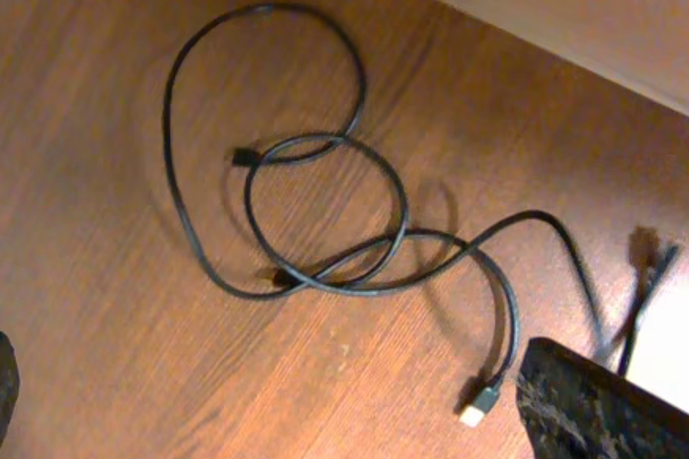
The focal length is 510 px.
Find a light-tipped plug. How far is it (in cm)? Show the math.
Location: (486, 398)
Endpoints: (464, 423), (497, 386)
Apparent size = √((497 − 464)² + (423 − 386)²) = 50 px
Real size ≈ 3.6 cm
Distance from the camera = focal length × real size / apparent size = 510 × 3.6 / 50 = 36.7 cm
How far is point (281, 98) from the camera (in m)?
0.428
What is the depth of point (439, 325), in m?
0.379
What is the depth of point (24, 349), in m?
0.489
